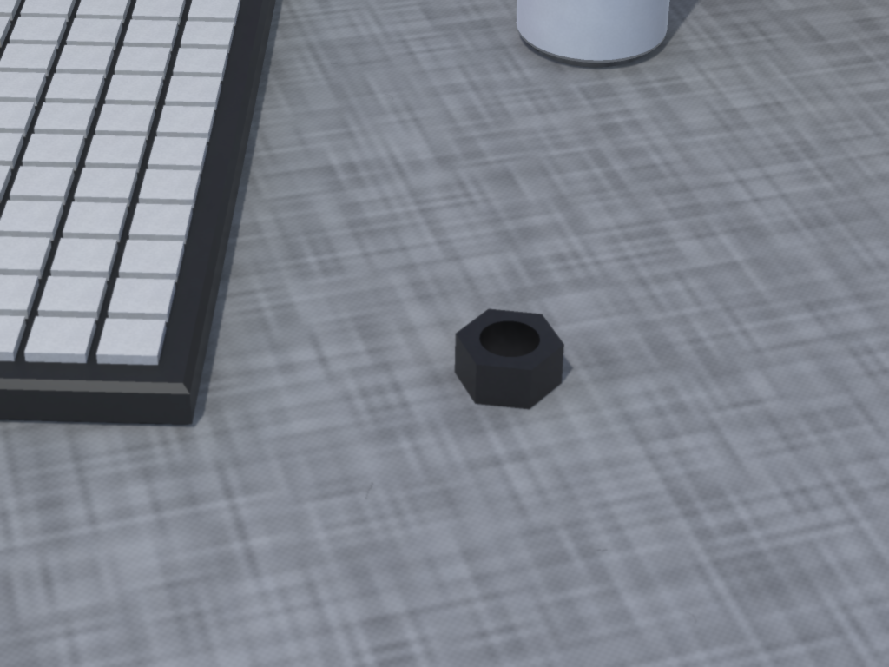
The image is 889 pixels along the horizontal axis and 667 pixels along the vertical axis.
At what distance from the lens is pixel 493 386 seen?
20.89 inches

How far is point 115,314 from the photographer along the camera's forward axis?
538 mm

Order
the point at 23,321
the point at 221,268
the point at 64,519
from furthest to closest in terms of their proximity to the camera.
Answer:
the point at 221,268 > the point at 23,321 > the point at 64,519

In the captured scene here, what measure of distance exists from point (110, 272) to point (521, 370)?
0.398 ft

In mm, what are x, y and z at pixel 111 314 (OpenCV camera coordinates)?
(-90, -5, 538)

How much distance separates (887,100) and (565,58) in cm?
11.0

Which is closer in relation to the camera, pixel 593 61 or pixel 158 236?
pixel 158 236

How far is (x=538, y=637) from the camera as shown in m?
0.465

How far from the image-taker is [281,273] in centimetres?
58.3

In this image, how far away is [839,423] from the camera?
531 mm

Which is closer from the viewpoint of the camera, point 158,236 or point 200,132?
point 158,236

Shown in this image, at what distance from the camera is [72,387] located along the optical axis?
518 millimetres

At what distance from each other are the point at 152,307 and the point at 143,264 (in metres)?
0.021

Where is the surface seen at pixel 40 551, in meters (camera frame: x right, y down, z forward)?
(-0.099, 0.053, 0.486)

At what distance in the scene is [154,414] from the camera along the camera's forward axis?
1.712 ft

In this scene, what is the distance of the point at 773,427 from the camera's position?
0.529 m

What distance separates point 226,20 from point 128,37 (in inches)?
1.36

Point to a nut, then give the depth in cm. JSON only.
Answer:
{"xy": [509, 359], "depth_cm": 52.9}
